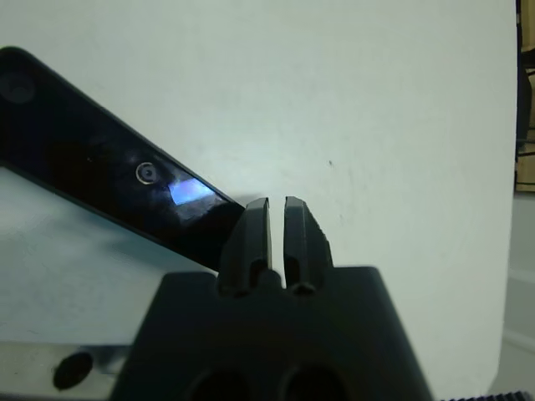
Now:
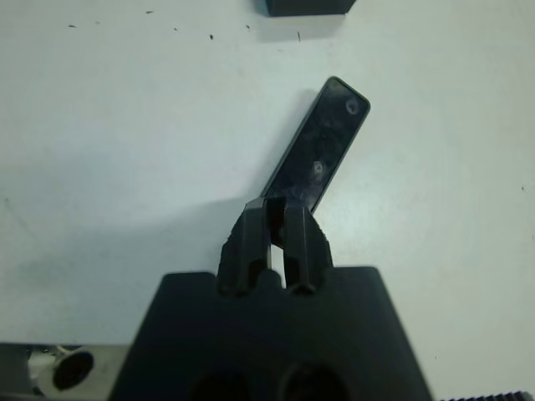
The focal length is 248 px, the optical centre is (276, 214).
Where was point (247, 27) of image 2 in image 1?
out of view
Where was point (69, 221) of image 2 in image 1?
out of view
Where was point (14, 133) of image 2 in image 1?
out of view
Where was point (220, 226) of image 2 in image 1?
out of view
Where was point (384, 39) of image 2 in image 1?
out of view
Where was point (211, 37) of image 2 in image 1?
out of view
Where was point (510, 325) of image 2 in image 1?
hidden
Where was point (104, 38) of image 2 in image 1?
out of view
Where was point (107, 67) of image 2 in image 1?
out of view
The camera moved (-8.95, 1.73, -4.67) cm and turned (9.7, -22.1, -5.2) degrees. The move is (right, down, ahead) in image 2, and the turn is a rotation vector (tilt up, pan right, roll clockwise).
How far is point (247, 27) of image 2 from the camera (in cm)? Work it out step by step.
Match in image 1: out of view, so can't triangulate
Estimated depth ≈ 13.2 cm
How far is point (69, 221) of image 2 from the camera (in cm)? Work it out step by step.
Match in image 1: out of view, so can't triangulate
Estimated depth ≈ 11.3 cm
